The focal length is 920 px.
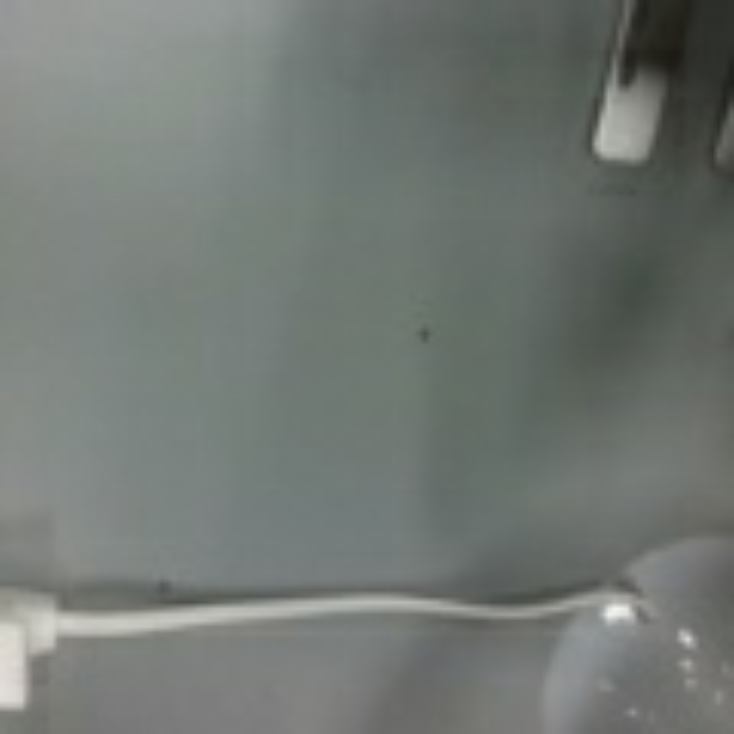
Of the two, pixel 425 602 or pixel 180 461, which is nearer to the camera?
pixel 180 461

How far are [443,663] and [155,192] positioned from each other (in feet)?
0.69

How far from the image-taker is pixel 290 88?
0.28 m

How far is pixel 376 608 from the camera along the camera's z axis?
347 mm

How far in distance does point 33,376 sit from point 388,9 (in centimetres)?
15.3

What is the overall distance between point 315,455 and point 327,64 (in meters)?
0.13

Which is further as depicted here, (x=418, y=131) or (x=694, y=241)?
(x=694, y=241)

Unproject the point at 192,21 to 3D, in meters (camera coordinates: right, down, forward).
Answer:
(-0.057, -0.105, 0.264)

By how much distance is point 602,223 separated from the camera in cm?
32.5

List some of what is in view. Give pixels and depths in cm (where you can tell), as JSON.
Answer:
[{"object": "switch", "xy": [15, 651]}, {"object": "cord", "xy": [321, 608]}, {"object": "rounded pale shade", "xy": [651, 651], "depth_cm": 39.1}]

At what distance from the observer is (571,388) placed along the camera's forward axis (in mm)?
346

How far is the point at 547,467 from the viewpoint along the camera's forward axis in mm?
356

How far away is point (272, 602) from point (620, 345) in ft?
0.52

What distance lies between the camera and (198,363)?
29.6 centimetres

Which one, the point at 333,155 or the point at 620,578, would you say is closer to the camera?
the point at 333,155

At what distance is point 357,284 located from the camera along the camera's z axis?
304 mm

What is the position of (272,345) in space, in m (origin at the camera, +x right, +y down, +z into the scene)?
(-0.041, -0.017, 0.302)

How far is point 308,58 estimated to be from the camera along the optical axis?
0.906 feet
